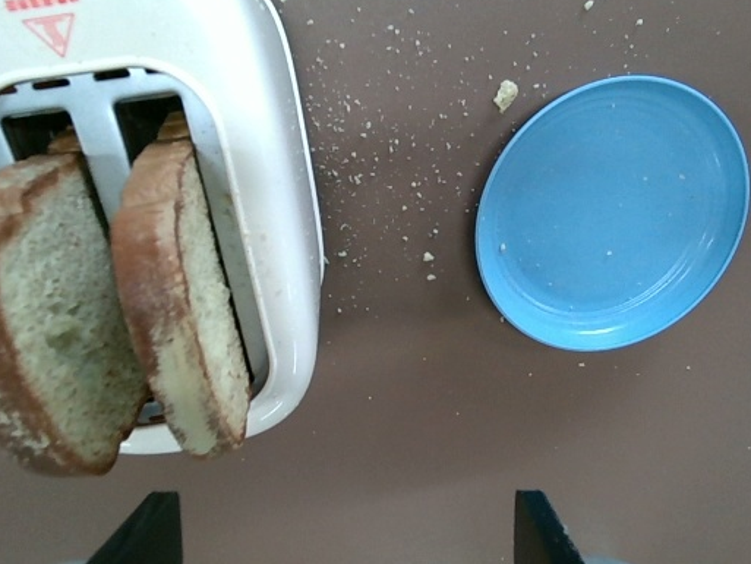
(1) Hey, if someone wanted to slide the slice at pixel x=44, y=359 so it lines up with the gripper, would they push it right or left in the photo?
Solution: Right
(2) Going by the image alone, is the blue plate at pixel x=612, y=213 on the right or the left of the slice at pixel x=44, y=359?
Solution: Right
(3) Suppose the gripper extends 3.5 cm forward. Do the fingertips end up short of the point level with the slice at pixel x=44, y=359? (Y/N)
Solution: N
(4) Does the slice at pixel x=44, y=359 have to move farther from or closer to the camera to get to the blue plate at pixel x=612, y=213?
Solution: Farther
(5) Image question: is the slice at pixel x=44, y=359 up or down from the blue plate at pixel x=612, y=213?
Solution: Down
